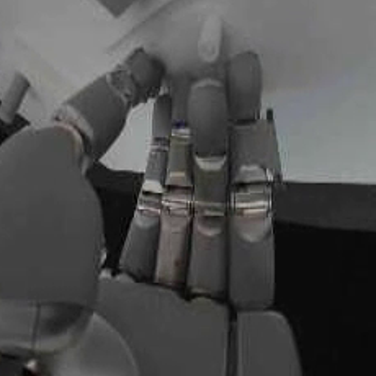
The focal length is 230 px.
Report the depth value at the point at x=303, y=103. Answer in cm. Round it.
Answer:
12 centimetres.
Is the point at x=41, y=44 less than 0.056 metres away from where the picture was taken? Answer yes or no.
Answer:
No.
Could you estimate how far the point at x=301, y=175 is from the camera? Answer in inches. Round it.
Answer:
7 inches.
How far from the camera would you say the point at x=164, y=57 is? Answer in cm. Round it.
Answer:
12 centimetres.
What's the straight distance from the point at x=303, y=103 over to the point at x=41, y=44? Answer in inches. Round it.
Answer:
7 inches.
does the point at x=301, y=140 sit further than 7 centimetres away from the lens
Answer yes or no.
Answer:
Yes.
